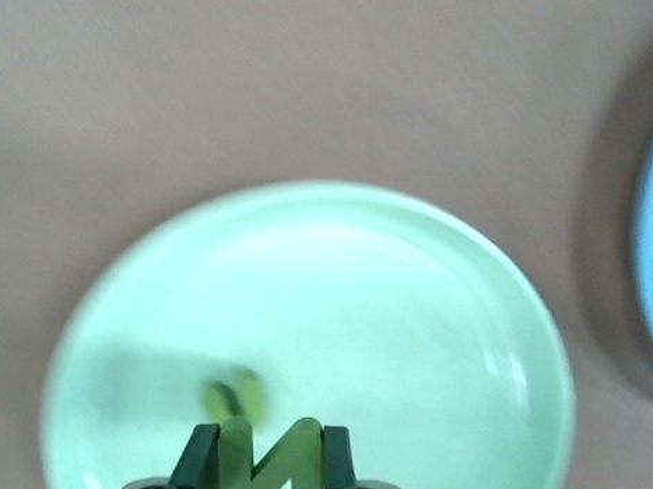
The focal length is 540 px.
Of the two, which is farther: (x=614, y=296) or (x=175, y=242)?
(x=614, y=296)

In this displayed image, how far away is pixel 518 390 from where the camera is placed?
223mm

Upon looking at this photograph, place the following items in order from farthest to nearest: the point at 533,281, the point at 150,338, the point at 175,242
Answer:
the point at 533,281, the point at 150,338, the point at 175,242

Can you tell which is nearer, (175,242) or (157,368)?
(175,242)

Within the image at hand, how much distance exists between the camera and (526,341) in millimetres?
213

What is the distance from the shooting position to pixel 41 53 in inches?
7.40

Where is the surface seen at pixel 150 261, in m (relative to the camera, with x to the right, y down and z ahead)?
(-0.059, 0.006, 0.179)

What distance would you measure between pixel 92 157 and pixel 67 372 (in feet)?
0.255

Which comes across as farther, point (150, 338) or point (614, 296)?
point (614, 296)

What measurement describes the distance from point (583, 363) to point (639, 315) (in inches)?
1.24

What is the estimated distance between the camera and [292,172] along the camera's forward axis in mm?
207

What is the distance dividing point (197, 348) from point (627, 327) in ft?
0.599

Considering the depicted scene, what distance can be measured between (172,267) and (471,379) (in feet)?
0.424

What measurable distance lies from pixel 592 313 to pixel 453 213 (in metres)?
0.077

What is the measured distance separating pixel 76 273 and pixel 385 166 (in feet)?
0.410

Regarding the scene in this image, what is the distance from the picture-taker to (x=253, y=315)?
0.209m

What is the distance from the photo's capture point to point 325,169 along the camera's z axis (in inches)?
8.19

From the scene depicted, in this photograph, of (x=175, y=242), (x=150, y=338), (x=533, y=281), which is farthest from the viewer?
(x=533, y=281)

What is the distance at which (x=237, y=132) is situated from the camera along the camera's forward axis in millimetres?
202

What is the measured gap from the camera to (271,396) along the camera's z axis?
0.216 metres

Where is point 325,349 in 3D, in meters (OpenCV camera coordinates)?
(-0.001, 0.042, 0.216)

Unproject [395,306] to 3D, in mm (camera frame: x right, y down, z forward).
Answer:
(27, 25, 216)

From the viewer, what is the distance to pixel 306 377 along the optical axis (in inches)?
8.54
